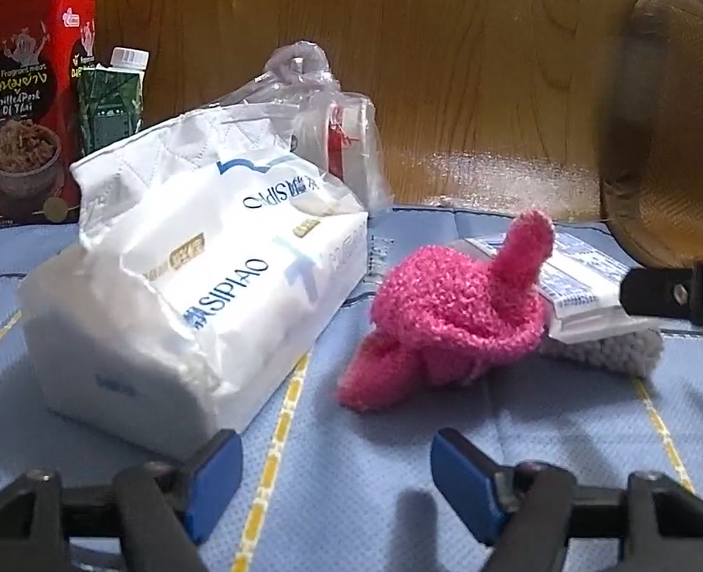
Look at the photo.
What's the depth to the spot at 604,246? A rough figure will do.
Approx. 37 centimetres

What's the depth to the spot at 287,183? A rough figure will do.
Approx. 24 centimetres

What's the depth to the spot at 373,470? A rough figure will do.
Approx. 16 centimetres

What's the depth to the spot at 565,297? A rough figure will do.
Approx. 19 centimetres

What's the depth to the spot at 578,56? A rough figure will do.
Approx. 41 centimetres

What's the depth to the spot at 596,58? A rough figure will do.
Approx. 41 centimetres

